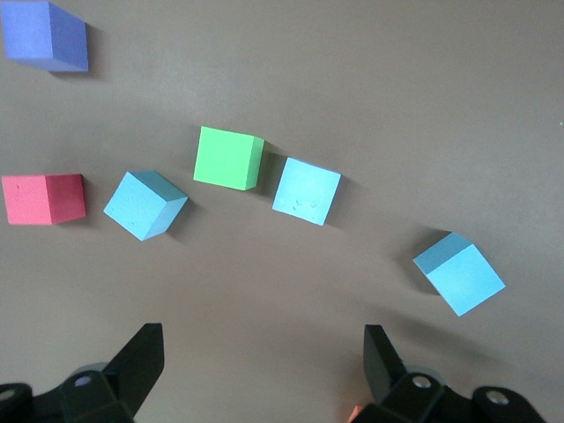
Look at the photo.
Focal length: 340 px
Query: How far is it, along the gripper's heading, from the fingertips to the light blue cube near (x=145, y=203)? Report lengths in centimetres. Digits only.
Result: 23.8
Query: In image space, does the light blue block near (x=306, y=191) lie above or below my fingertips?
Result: Above.
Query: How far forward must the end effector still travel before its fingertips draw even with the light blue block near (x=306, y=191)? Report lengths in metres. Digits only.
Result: 0.216
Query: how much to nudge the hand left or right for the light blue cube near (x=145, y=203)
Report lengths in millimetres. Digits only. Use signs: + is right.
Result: -152
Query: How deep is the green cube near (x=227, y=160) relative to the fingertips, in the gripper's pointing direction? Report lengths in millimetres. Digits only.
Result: 221
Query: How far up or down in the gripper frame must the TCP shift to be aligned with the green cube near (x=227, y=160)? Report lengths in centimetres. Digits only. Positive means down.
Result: -10.3
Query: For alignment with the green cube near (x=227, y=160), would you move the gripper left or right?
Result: left
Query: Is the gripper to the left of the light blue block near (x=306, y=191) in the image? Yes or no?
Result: Yes.
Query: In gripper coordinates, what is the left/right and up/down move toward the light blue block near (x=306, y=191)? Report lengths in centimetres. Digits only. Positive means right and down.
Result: (3.3, -6.9)
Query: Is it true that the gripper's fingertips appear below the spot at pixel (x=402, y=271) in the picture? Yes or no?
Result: Yes.
